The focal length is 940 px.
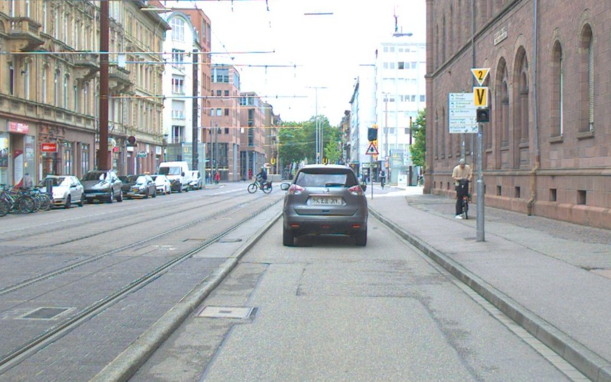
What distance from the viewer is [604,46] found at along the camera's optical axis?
23114 mm

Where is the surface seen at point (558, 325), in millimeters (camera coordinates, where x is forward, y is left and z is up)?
(8991, -2448, -1237)

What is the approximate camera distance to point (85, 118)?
6484 cm

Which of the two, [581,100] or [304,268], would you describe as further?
[581,100]

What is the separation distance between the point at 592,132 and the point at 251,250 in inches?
408

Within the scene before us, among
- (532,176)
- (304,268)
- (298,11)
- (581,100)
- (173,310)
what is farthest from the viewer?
(298,11)

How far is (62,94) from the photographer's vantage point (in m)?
58.6

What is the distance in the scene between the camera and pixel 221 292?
40.0ft

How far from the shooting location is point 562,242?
18.5 meters

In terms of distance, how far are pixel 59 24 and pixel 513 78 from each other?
33815 millimetres

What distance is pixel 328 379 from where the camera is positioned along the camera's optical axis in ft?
23.2

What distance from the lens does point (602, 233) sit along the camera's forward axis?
67.9 ft

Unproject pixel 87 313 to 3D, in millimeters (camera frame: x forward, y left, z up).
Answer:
(9645, 2215, -1193)

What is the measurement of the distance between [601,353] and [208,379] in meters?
3.19

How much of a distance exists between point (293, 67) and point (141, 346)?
155ft

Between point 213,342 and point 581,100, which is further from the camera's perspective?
point 581,100

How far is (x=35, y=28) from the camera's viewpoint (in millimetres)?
50504

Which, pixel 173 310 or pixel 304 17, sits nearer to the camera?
pixel 173 310

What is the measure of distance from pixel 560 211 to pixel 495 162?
11402mm

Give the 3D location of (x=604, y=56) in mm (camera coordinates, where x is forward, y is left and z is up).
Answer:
(23057, -7459, 3201)

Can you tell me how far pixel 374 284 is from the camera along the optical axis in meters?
13.1

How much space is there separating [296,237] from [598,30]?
9.96m

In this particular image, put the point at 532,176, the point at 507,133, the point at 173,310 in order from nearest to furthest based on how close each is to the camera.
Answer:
1. the point at 173,310
2. the point at 532,176
3. the point at 507,133
